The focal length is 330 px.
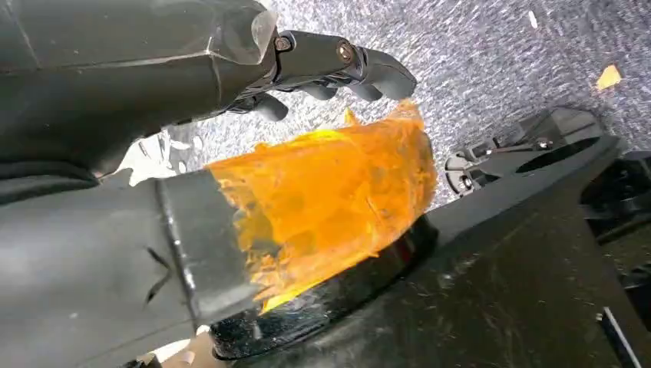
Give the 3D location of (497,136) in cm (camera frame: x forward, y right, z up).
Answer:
(50.6, 25.7, 7.7)

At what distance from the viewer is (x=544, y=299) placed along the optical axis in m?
0.120

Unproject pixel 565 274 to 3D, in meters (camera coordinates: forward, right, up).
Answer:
(0.126, 0.091, -0.035)

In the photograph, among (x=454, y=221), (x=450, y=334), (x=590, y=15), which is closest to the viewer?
(x=450, y=334)

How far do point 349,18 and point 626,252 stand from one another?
23.51 inches

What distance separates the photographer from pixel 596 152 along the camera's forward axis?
0.160 meters

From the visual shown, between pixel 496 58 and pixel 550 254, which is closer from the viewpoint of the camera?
pixel 550 254

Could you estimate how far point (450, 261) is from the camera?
11.1cm

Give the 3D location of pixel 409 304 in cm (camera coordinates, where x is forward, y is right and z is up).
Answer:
(10.2, 2.4, -3.7)

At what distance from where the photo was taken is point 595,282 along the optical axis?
131mm

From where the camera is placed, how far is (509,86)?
0.493m

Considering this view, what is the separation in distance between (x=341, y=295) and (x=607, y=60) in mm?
519

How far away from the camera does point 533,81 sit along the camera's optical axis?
18.68 inches

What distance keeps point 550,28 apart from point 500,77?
3.35 inches

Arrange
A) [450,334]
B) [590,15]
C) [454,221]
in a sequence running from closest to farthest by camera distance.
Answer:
[450,334]
[454,221]
[590,15]

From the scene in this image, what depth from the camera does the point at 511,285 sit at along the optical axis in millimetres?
115

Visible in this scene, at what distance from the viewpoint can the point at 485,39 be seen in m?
0.498

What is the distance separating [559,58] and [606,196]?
380 millimetres

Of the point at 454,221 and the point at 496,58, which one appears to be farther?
the point at 496,58

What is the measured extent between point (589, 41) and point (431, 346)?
51.3 cm

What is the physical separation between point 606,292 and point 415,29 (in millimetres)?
522

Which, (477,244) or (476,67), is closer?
(477,244)

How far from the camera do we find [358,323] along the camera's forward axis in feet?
0.324
